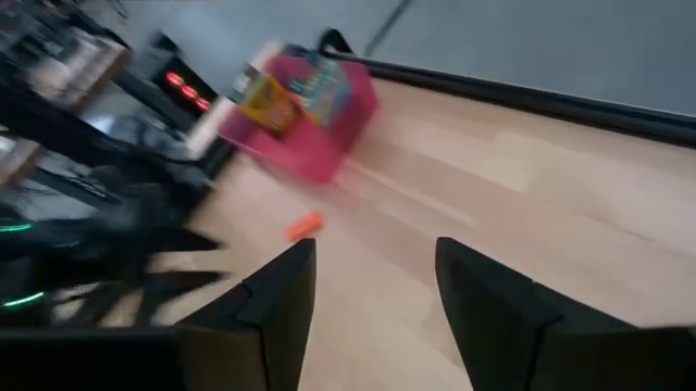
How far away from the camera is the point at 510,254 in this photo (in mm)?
354

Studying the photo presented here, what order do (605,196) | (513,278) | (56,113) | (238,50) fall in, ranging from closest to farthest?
(513,278), (605,196), (56,113), (238,50)

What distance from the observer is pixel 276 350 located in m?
0.066

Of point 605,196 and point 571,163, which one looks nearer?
point 605,196

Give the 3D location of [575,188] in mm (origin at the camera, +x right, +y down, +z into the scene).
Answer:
(231, -5, 353)

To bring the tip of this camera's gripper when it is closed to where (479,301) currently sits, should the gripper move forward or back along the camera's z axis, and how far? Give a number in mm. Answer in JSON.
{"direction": "back", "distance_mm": 31}

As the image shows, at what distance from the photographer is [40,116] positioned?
466 millimetres

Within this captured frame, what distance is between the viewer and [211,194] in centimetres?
65.6

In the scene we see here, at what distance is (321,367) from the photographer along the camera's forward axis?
39.4cm

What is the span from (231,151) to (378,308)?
0.441 m

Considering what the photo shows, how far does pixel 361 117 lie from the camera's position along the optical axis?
528 millimetres

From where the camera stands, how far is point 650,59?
1218mm

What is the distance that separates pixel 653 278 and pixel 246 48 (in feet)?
9.708

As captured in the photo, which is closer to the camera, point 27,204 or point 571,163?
point 571,163

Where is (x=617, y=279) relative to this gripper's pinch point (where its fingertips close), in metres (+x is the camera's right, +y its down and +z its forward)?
(0.223, 0.056, 0.193)

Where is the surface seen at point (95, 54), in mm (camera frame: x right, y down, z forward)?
(-1153, -636, 1613)

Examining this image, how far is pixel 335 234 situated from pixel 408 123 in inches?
7.41

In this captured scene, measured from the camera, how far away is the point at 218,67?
9.334ft

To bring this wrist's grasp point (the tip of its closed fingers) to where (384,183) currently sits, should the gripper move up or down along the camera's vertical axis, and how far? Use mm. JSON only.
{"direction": "up", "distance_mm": 32}

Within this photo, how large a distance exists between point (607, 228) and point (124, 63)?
6.180ft

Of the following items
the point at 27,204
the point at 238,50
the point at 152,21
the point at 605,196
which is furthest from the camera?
the point at 152,21

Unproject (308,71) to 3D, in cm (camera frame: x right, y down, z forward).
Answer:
(-5.3, -17.2, 49.8)

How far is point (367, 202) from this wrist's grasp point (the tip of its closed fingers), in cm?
36.5

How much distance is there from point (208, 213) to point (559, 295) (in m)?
0.635

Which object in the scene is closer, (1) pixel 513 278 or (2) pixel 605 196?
(1) pixel 513 278

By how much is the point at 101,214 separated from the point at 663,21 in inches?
70.12

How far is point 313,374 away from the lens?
0.394 meters
